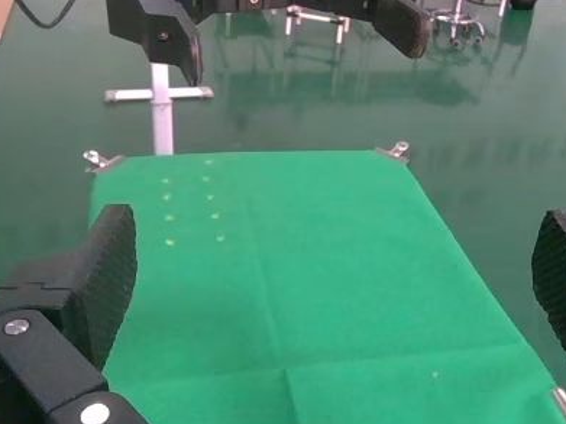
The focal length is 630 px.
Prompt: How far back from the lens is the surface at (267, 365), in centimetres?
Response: Approximately 77.3 centimetres.

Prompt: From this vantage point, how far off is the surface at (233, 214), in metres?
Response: Approximately 1.045 metres.

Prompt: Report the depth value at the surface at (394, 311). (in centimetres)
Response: Approximately 85.7 centimetres.

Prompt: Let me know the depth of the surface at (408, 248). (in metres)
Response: Approximately 0.975 metres.

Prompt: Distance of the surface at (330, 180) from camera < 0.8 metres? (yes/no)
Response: No.

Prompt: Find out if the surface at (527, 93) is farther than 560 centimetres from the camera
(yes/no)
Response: No.

